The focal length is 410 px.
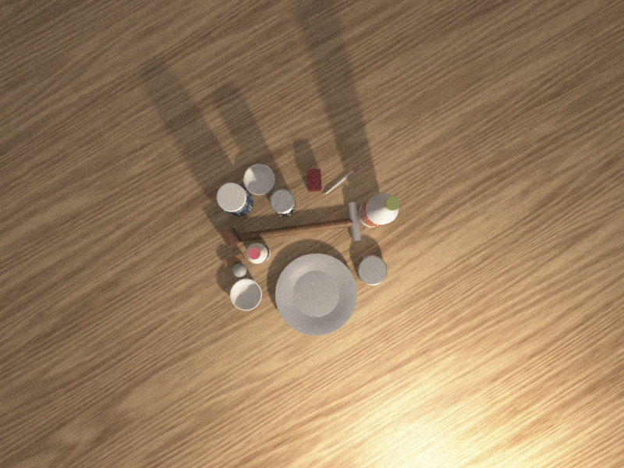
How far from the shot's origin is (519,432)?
118.3 cm

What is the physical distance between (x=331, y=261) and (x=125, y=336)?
2.054ft

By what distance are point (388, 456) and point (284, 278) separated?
588 mm

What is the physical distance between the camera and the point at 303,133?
1.20 m

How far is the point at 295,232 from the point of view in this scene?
3.833 ft

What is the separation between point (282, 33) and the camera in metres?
1.21

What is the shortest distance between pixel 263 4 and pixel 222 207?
62.9cm

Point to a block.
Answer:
(233,259)

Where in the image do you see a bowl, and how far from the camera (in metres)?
(246, 294), 1.181 metres

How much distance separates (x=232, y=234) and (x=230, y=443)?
1.947 feet

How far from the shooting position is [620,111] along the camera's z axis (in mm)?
1215

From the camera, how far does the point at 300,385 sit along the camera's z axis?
1179 mm

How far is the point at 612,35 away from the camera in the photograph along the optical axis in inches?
48.08

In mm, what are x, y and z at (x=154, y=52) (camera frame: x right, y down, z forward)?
(-460, -528, 1202)

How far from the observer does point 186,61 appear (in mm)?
1203

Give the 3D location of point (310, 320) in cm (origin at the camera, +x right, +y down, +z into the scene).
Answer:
(-0.3, 24.8, 117.7)

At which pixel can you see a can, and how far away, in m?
(282, 202), 1.072 m
